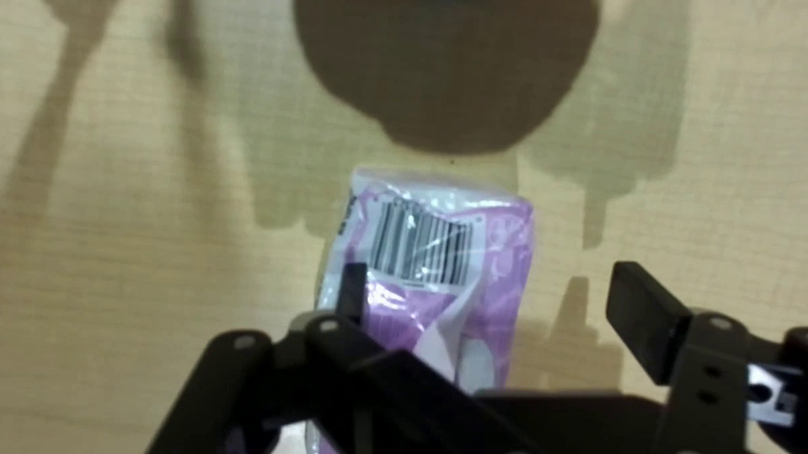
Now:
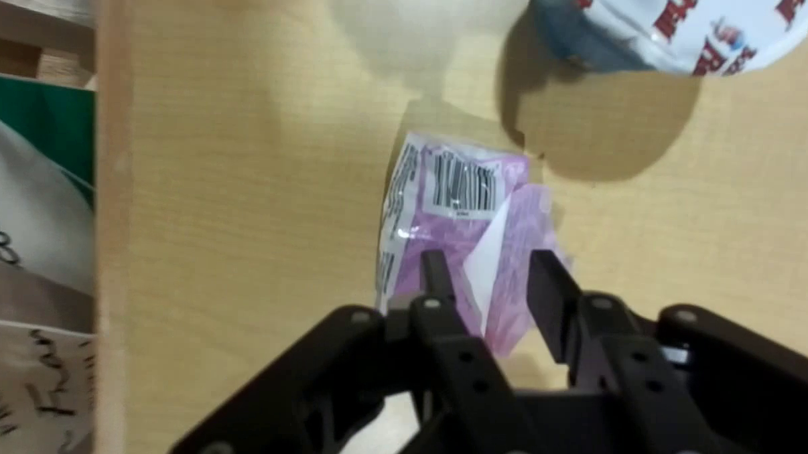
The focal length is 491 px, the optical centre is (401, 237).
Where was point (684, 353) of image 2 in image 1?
on the gripper
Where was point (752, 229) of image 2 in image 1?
[665, 220]
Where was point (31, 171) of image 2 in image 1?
out of view
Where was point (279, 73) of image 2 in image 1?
out of view
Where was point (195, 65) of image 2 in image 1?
out of view
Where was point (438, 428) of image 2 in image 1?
on the gripper
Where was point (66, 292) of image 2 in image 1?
out of view
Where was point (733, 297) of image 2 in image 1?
hidden
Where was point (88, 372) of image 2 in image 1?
out of view
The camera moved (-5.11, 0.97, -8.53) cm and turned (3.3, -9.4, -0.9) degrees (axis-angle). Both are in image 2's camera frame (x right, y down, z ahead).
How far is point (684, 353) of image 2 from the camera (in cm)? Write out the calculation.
Same point in image 1: it moves with the camera, so can't triangulate
Depth ≈ 11.6 cm
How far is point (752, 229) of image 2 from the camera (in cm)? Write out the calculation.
Same point in image 1: (665, 220)
Lens distortion: small
Corrected for the turn = (665, 220) rotated by (-3.3, 9.4, 0.9) degrees = (780, 253)
Parallax in x = 780 - 752 = 28 px
Pixels from centre = 780 - 401 = 379 px
Depth = (focal length × move right - pixels from centre × move ahead) / parallax = (491 × (-5.11) - 379 × (-8.53)) / 28 = (-2509.01 - (-3232.87)) / 28 = 723.86 / 28 = 25.9 cm
